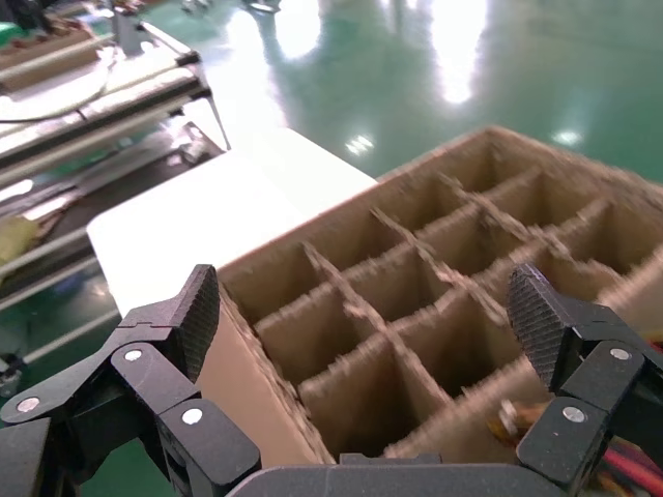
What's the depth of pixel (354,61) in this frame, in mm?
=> Roughly 3324 mm.
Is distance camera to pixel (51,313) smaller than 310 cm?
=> yes
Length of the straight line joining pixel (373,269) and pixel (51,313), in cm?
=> Around 206.3 cm, point to point.
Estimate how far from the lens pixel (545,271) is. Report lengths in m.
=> Estimated at 0.437 m.
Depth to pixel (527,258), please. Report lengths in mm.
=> Close to 426 mm.
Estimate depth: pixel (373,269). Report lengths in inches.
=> It's about 17.8 in away.
